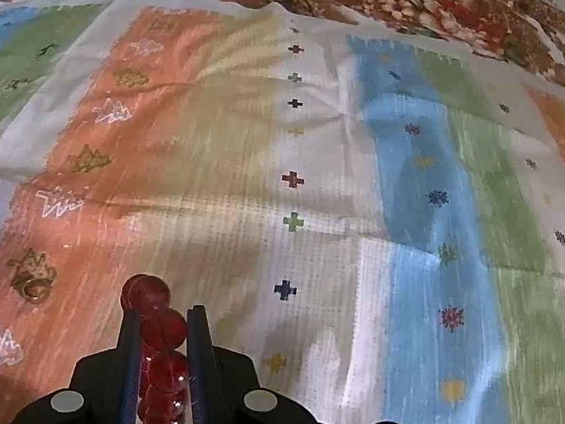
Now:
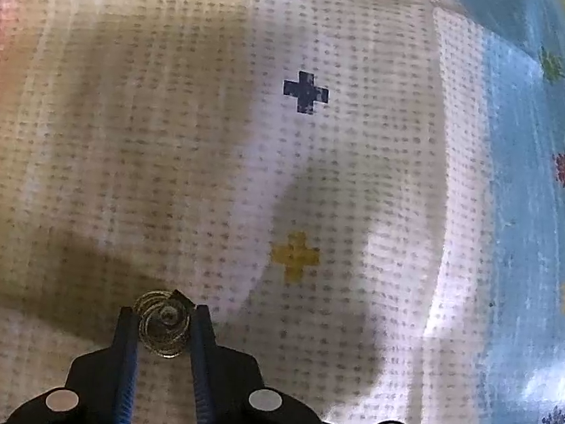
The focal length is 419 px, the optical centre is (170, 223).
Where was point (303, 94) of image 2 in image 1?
[284, 291]
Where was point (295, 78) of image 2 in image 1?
[280, 283]
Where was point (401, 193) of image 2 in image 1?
[328, 336]
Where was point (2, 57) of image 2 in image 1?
[134, 258]
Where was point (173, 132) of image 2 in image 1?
[221, 307]
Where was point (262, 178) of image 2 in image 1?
[260, 329]
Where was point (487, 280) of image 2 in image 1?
[382, 379]
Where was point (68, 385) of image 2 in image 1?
on the gripper
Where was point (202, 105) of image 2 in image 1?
[235, 295]
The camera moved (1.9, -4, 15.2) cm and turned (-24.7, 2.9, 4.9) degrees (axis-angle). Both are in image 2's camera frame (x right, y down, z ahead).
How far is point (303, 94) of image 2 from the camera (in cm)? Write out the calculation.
In image 1: (284, 291)
Lens distortion: too large to triangulate
Estimated depth ≈ 13.4 cm
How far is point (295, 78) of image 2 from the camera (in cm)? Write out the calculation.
In image 1: (280, 283)
Lens distortion: too large to triangulate
Estimated depth ≈ 13.5 cm
